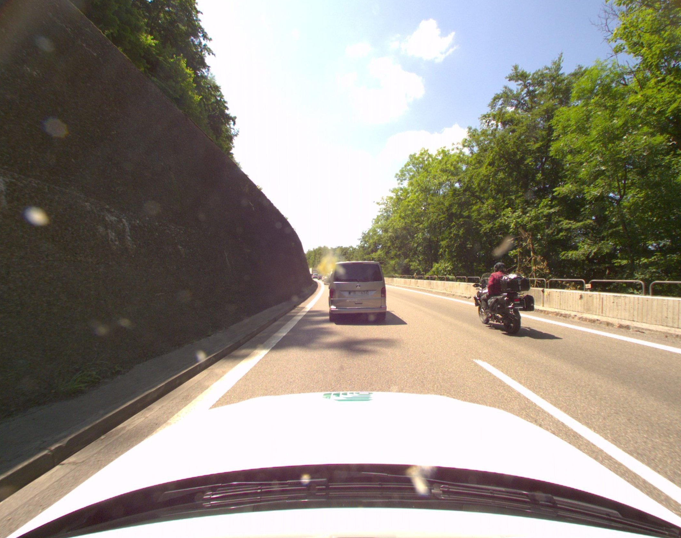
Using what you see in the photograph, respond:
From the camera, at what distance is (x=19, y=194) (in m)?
3.86

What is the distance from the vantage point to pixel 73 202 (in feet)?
15.4

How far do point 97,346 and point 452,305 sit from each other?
44.9 feet

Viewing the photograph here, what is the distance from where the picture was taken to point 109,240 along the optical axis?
5.14 meters

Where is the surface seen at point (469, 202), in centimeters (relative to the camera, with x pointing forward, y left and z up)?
(2754, -1142, 575)

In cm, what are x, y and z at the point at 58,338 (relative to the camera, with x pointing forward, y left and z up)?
(378, 339, -83)

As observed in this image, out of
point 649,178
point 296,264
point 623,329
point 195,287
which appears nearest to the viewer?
point 195,287

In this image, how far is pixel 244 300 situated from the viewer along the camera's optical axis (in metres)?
10.4

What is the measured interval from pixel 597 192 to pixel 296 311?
13579 mm

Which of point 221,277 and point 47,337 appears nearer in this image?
point 47,337

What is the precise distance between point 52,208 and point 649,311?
12674 millimetres

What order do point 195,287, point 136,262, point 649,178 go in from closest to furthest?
point 136,262, point 195,287, point 649,178

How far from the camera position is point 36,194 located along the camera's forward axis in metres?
4.11

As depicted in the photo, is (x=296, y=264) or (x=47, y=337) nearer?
(x=47, y=337)

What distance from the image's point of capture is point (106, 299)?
184 inches

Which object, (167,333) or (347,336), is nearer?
(167,333)

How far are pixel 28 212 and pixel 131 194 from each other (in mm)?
2327

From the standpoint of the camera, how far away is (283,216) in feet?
90.5

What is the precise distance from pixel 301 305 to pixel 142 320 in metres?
10.8

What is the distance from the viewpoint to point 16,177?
3899mm

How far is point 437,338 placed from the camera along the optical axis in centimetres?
726

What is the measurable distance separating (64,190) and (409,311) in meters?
11.0

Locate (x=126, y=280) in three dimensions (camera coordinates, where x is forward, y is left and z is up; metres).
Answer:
(5.26, 3.58, -0.19)
